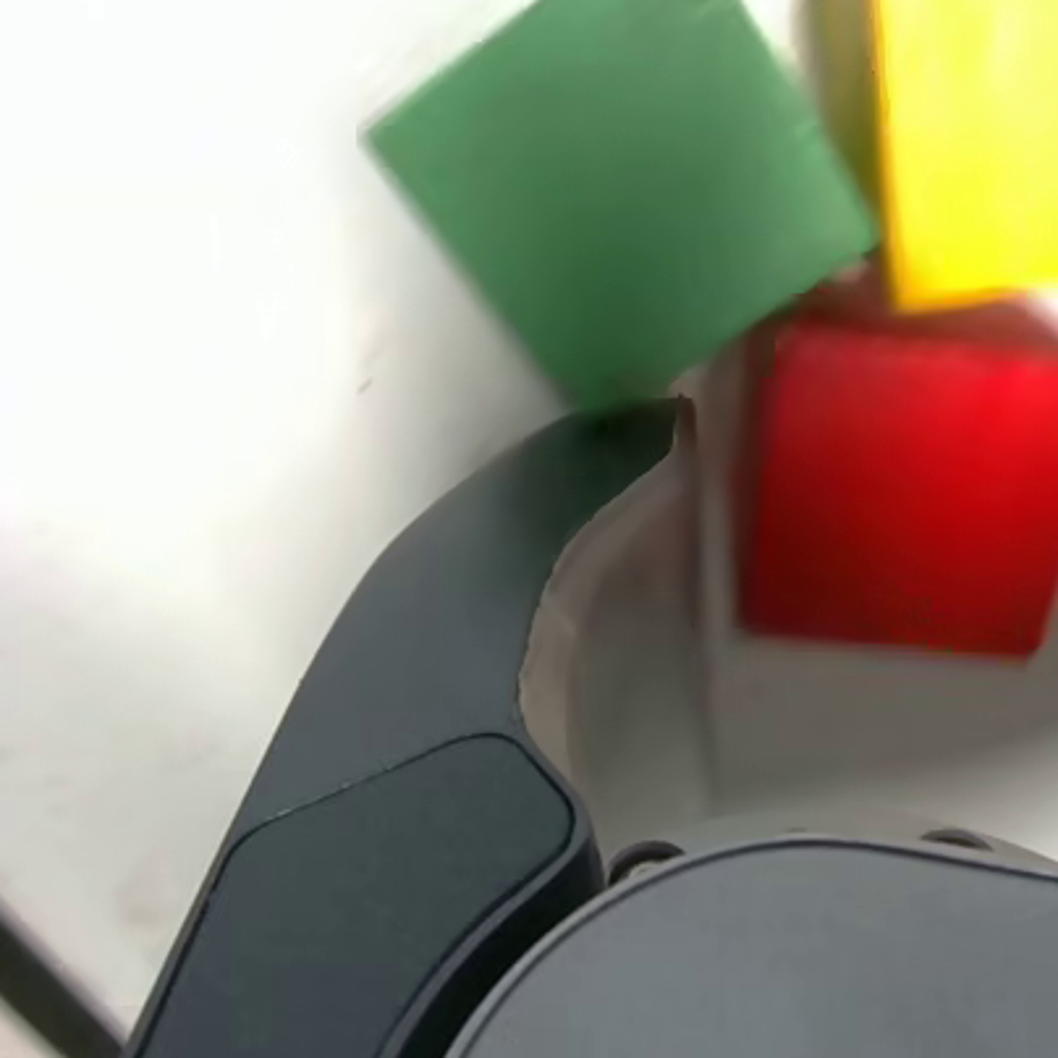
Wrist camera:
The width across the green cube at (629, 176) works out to 4.0 centimetres.
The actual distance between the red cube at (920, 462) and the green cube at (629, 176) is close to 4.7 centimetres.
